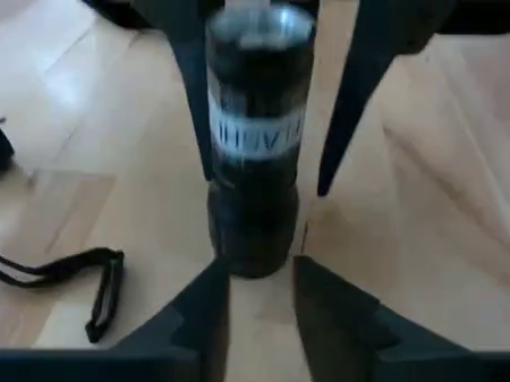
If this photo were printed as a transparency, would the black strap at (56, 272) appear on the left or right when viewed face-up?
Left
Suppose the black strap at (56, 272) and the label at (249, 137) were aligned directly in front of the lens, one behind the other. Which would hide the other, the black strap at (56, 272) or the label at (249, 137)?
The label
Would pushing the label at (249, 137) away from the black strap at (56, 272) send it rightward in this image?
Yes
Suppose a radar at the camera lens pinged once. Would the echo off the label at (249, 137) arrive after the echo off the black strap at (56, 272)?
No
